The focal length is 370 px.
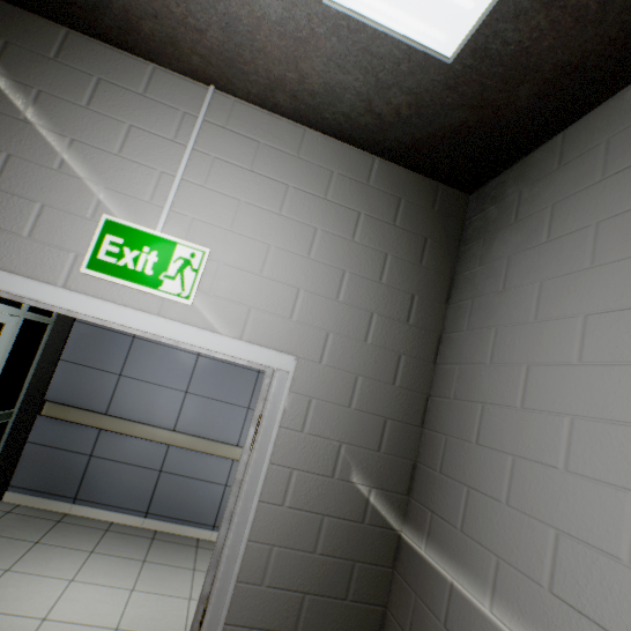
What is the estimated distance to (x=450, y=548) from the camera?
146 centimetres

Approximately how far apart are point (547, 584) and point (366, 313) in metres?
1.21

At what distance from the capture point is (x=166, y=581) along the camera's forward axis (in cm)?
342

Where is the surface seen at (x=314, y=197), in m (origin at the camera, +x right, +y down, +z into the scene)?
(0.00, -0.61, 1.92)

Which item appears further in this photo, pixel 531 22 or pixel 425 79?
pixel 425 79

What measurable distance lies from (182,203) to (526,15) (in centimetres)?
148

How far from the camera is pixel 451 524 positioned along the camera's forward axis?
1.50 metres

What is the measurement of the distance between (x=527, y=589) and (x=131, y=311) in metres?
1.74

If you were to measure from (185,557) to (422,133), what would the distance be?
14.8ft

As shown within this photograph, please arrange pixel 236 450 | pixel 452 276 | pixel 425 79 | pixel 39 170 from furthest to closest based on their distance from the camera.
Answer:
pixel 236 450
pixel 452 276
pixel 39 170
pixel 425 79

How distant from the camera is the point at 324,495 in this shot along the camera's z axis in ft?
5.67

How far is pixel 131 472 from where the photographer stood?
4.39 metres

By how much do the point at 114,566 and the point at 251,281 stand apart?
340 centimetres

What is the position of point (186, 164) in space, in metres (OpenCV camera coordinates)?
(-0.62, -0.73, 1.77)

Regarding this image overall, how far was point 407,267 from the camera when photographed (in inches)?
78.6

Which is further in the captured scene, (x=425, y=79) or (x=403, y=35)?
(x=425, y=79)

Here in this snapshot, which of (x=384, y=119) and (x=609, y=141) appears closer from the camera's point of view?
(x=609, y=141)

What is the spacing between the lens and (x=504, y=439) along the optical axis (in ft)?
4.50

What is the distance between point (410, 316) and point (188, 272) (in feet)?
3.73

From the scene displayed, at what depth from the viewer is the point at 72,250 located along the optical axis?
1600 mm

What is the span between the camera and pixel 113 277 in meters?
1.60

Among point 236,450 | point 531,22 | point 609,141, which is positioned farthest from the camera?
point 236,450

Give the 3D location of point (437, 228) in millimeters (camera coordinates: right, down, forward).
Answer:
(678, -485, 2077)
